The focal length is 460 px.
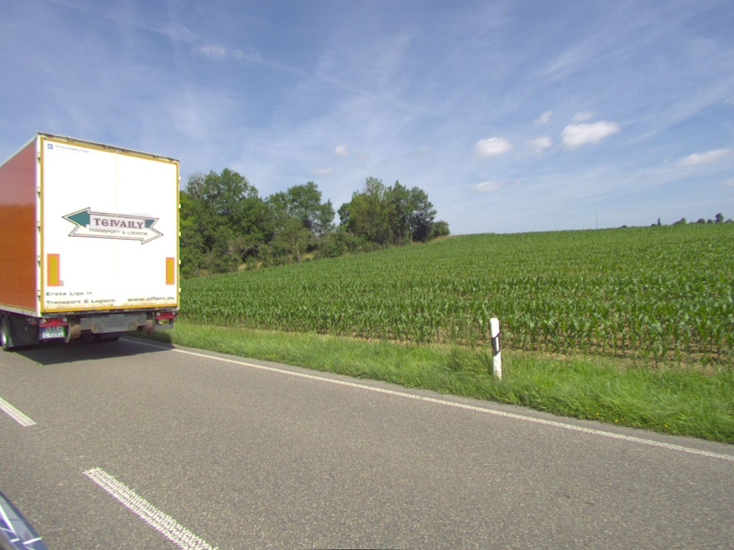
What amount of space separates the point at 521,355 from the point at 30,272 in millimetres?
9527

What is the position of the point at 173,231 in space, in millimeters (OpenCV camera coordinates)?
(-3409, -741, 8003)

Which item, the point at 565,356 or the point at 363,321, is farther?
the point at 363,321

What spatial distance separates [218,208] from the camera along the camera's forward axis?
28.5 feet

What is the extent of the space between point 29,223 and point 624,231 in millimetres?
69063

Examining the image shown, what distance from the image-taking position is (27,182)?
8094 millimetres

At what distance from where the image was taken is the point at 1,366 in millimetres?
8266

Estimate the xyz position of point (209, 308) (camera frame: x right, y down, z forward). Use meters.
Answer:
(-2.97, 0.62, 8.56)

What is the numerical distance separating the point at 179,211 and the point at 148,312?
70.5 inches

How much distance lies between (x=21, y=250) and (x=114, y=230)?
111 inches

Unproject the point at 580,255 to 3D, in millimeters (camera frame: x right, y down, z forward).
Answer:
(14755, -1349, 31970)

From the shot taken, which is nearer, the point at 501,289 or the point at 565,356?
the point at 565,356

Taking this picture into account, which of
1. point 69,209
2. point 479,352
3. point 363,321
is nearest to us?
point 69,209

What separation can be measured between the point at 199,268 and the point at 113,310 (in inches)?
65.4

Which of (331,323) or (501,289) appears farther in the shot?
(501,289)

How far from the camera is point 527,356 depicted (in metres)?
9.54

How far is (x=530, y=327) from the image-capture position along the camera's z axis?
420 inches

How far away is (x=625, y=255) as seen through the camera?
2628 centimetres

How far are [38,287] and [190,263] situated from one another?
246 centimetres

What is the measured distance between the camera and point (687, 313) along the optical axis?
34.8ft

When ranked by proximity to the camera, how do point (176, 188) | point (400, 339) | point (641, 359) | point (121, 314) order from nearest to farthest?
point (121, 314)
point (176, 188)
point (641, 359)
point (400, 339)

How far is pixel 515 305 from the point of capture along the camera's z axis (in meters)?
12.5

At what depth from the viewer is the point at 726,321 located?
351 inches
